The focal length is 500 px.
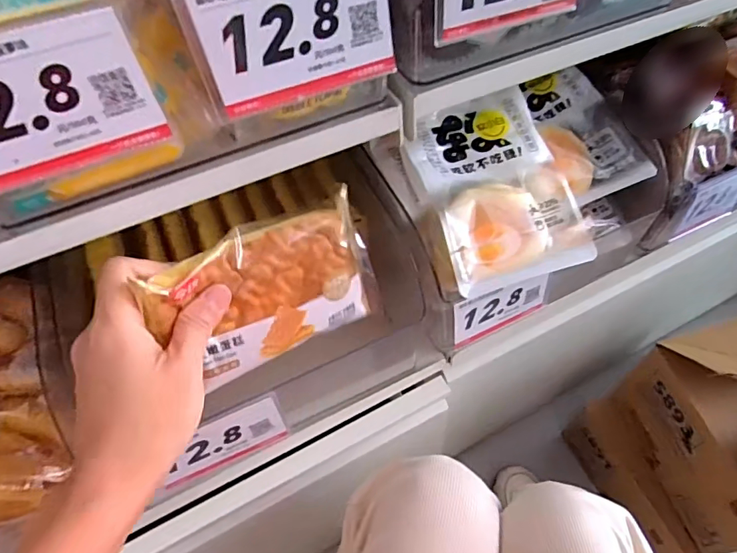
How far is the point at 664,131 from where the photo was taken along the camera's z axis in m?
0.419

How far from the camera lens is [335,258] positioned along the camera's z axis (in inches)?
14.23

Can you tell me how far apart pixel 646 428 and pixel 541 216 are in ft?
1.491

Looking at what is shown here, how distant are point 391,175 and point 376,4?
18.8 centimetres

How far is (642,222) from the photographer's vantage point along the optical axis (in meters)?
0.466

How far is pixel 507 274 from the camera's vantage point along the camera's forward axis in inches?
15.75

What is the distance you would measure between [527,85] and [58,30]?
388mm

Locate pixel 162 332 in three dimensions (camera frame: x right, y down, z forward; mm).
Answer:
(-119, 33, 301)

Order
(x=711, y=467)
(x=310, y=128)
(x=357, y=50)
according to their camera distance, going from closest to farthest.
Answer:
(x=357, y=50), (x=310, y=128), (x=711, y=467)

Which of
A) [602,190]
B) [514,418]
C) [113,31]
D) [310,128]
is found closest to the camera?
[113,31]

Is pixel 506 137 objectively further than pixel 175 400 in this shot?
Yes

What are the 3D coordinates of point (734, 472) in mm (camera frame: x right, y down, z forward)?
(412, 221, 528)

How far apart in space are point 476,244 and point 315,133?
0.148m

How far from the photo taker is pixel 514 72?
1.140 feet

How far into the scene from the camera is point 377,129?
331 millimetres

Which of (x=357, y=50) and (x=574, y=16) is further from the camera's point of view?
(x=574, y=16)

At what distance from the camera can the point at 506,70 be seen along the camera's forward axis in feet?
1.121

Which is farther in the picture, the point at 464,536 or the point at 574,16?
the point at 464,536

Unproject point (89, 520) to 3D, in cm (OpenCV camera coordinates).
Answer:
(-13.3, 11.7, 25.2)

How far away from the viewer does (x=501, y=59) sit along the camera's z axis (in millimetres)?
334

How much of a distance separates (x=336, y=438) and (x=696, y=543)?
52.1 centimetres

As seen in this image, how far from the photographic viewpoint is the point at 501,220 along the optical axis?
0.384 m

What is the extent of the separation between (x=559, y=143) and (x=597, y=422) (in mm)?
490
